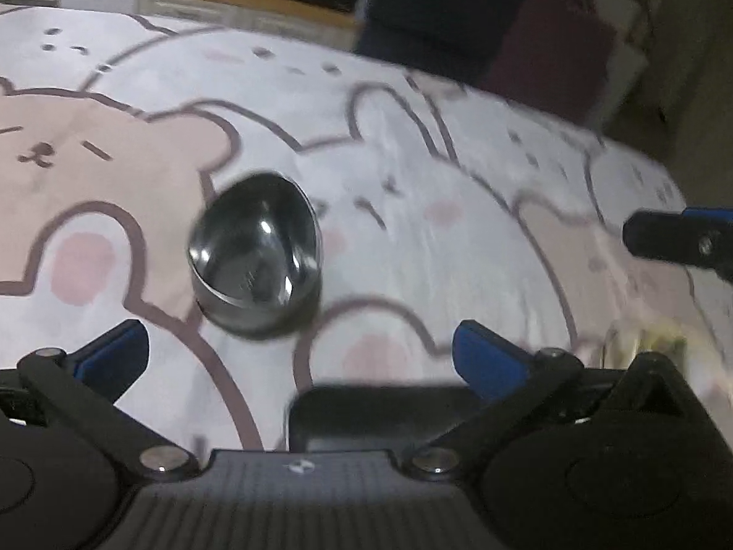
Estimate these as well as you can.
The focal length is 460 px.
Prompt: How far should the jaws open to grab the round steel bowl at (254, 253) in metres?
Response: approx. 0.086 m

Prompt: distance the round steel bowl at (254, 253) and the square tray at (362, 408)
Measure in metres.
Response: approx. 0.148 m

